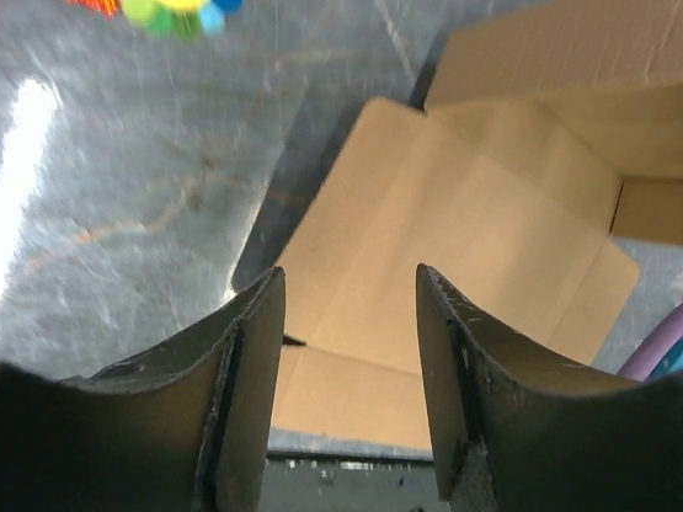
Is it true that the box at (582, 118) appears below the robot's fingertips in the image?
No.
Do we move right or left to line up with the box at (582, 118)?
right
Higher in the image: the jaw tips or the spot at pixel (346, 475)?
The jaw tips.
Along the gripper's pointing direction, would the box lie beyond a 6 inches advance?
Yes.
